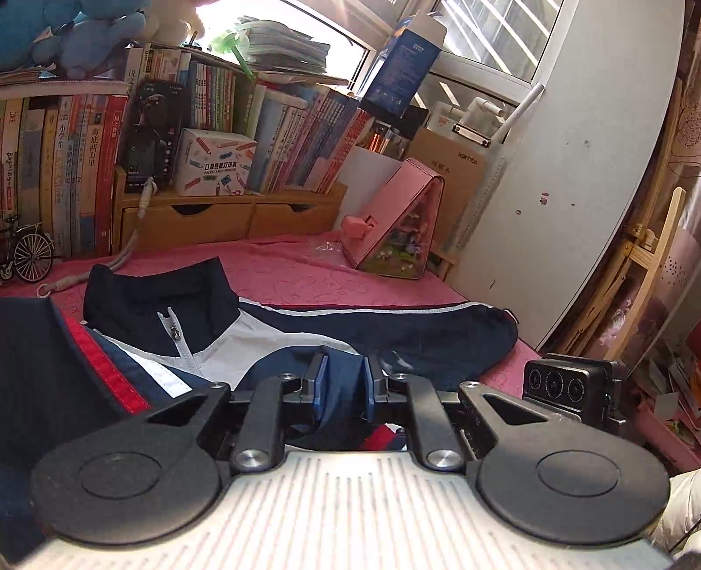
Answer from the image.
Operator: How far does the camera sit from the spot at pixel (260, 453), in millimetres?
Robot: approx. 60 mm
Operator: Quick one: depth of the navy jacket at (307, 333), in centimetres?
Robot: approx. 38.2 cm
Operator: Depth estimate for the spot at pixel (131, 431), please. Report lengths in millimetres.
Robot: approx. 58 mm
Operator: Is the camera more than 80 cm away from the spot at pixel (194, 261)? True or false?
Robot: false
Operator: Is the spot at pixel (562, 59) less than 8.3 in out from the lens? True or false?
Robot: false
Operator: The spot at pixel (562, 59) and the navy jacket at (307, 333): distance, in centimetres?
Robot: approx. 81.7 cm
